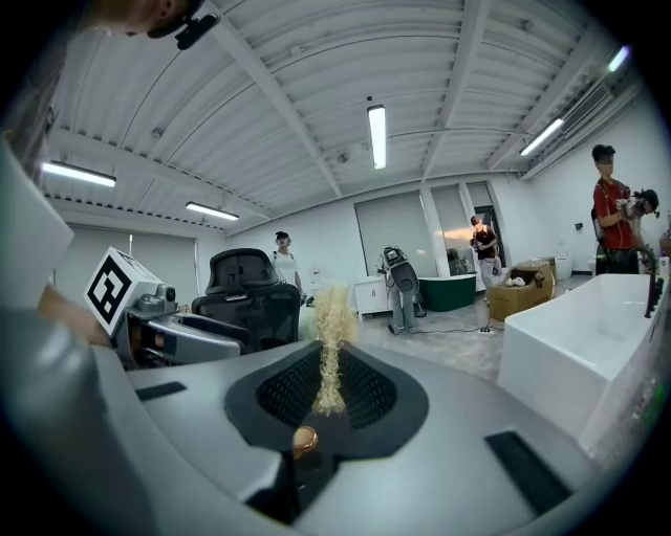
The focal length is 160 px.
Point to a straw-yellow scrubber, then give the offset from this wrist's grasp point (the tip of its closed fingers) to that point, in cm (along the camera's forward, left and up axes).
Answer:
(331, 340), offset (-0.8, -0.6, 0.2)

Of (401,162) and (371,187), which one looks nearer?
(401,162)

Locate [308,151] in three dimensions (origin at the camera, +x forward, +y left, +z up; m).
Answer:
(1.898, 0.345, 1.560)

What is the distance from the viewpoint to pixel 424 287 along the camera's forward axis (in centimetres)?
268.5

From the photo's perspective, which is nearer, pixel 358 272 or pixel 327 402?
pixel 327 402

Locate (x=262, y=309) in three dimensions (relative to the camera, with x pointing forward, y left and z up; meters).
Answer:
(0.670, 0.324, -0.206)

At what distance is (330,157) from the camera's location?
91.56 inches

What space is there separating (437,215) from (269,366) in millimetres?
3921

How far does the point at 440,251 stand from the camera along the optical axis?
300.4 cm

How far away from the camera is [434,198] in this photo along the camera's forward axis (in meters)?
3.10

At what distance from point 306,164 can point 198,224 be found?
3.51m

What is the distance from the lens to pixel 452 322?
193.1 cm

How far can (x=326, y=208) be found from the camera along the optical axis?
3.66 metres

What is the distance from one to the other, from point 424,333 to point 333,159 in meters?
3.03

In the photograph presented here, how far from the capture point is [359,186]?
3.27 m

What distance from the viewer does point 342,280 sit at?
3538 millimetres

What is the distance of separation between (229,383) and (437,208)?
406.8 centimetres

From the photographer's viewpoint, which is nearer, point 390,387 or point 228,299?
point 390,387
